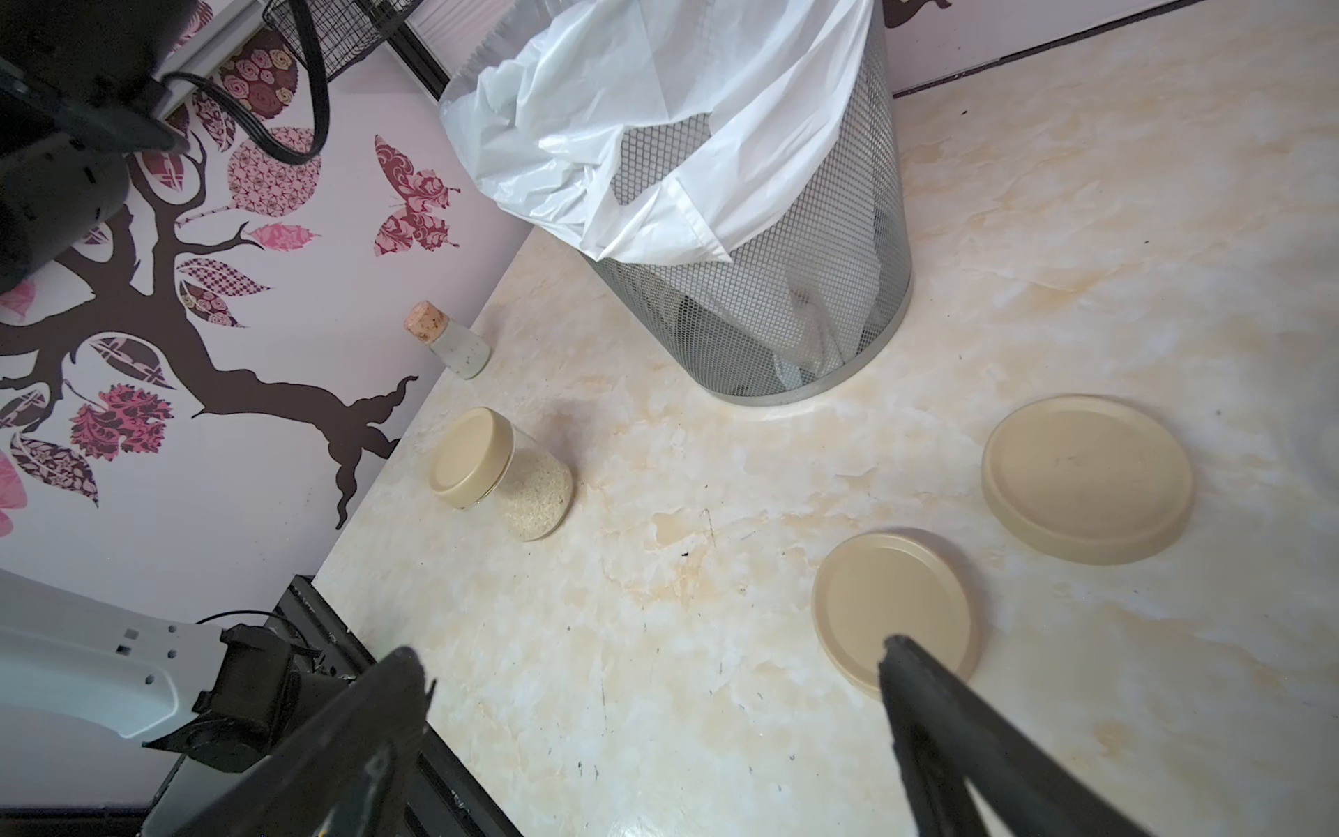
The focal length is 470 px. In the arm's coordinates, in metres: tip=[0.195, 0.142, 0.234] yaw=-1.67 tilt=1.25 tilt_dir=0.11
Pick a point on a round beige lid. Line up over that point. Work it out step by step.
Round beige lid: pixel (471, 455)
Where the gripper would land: (889, 782)
Gap right in the image ≈ -0.244 m
Gap up in the image ≈ 0.204 m
Image right, in the arm's axes = (cos(yaw), sin(yaw)) = (cos(-1.67), sin(-1.67)) = (-0.099, -0.995)
Image up, in the arm's axes = (-sin(yaw), cos(yaw)) = (0.995, -0.099)
Move = gap right × image right + gap up × image up = -0.244 × (-0.099, -0.995) + 0.204 × (0.995, -0.099) = (0.227, 0.223) m
New position = tip + move = (0.195, 0.142) + (0.227, 0.223) = (0.422, 0.365) m
Length of the move = √(0.227² + 0.223²) = 0.318 m
Lined up already (within 0.02 m)? 0.318 ≥ 0.02, so no
